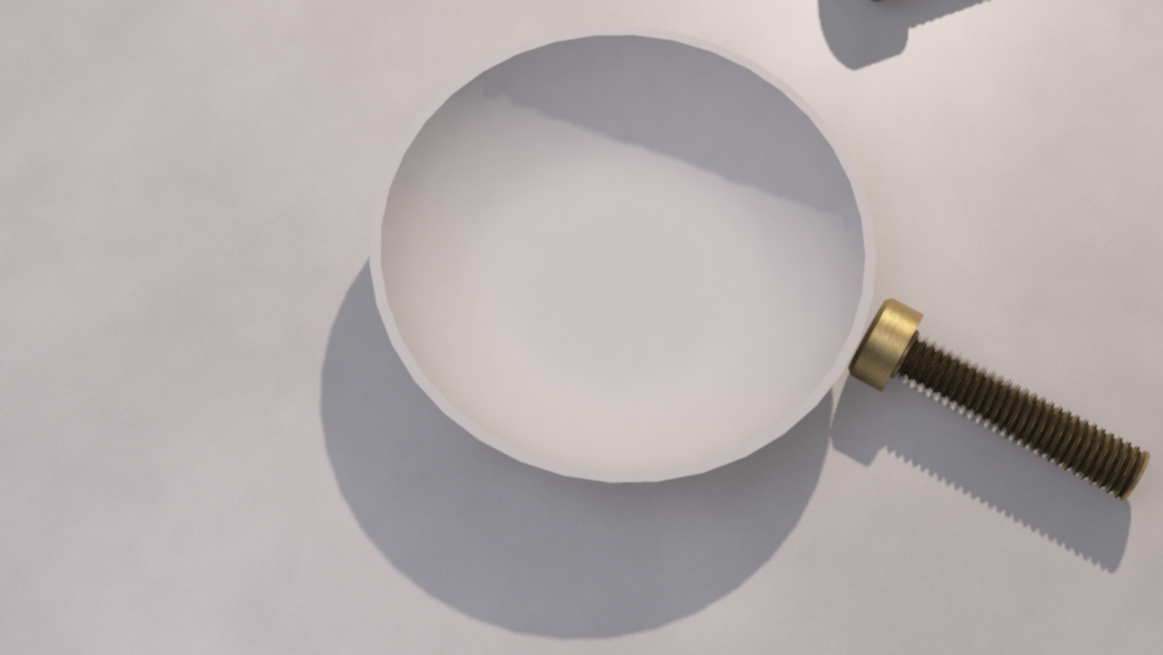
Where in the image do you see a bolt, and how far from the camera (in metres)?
(994, 401), 0.464 metres

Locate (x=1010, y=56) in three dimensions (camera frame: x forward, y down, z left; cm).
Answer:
(52.9, -8.5, -13.5)

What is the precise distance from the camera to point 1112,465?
45.7 centimetres

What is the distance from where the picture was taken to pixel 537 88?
497 mm

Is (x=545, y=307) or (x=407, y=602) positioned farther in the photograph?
(x=545, y=307)

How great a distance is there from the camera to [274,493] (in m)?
0.467

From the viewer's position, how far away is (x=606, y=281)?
1.608 feet

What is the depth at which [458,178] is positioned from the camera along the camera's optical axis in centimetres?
49.1

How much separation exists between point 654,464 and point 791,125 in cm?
11.1

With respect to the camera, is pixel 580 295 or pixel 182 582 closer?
pixel 182 582

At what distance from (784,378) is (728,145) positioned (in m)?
0.077

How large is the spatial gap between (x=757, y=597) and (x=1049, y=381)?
0.355 ft

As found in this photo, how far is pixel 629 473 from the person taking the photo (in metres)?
0.439

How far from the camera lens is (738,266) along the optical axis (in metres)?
0.493

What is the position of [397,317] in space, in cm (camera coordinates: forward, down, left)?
(45.8, -0.3, 5.0)

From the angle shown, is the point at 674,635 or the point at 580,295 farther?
the point at 580,295

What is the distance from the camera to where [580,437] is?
0.463m

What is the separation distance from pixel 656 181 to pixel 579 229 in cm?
2.8
